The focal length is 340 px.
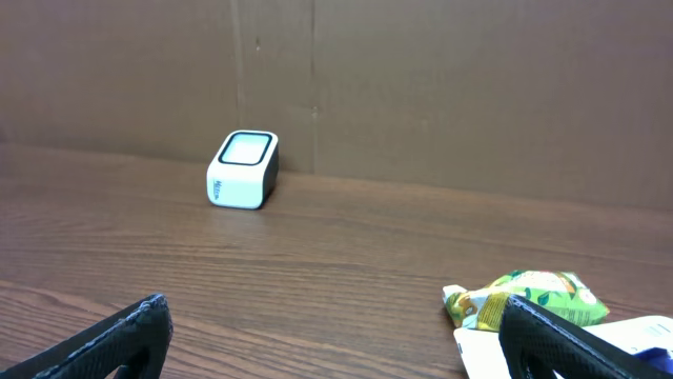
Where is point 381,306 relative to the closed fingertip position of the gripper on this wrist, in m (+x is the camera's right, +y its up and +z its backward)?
(0.049, -0.087, -0.255)

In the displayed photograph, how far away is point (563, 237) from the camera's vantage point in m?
0.475

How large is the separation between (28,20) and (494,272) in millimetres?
957

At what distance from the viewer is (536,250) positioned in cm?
44.5

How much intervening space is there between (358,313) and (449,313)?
0.289 feet

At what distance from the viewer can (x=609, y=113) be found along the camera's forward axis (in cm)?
51.7

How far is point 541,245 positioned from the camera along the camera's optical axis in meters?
0.455

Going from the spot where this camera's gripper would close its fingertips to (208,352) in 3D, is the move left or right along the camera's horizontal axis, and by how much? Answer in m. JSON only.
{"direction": "left", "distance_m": 0.109}

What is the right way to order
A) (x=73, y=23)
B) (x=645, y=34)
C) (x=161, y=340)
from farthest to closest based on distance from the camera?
(x=73, y=23), (x=645, y=34), (x=161, y=340)

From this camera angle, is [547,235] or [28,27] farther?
[28,27]

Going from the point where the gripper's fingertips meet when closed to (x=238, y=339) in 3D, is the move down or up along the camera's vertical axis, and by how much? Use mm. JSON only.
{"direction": "down", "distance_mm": 103}

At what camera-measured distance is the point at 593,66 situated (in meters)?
0.499

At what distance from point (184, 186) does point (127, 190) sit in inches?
3.70

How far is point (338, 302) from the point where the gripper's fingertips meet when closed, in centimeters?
27.2

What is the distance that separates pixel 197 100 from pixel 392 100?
379mm

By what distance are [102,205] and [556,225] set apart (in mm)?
694

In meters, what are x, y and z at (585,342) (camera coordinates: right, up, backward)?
(0.048, -0.030, -0.065)

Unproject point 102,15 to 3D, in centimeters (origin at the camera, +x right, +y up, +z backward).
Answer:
(-43.9, 32.8, -64.3)

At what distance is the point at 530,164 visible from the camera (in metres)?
0.571

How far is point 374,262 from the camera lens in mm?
415

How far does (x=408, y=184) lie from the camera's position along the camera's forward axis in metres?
0.623

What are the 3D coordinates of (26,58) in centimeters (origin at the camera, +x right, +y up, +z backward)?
(-65.0, 27.4, -71.8)

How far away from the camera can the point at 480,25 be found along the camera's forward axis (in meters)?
0.514

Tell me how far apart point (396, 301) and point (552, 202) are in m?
0.380

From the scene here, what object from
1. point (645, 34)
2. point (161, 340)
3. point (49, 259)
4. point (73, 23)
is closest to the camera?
point (161, 340)

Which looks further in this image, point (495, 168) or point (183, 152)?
point (183, 152)

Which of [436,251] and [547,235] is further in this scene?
[547,235]
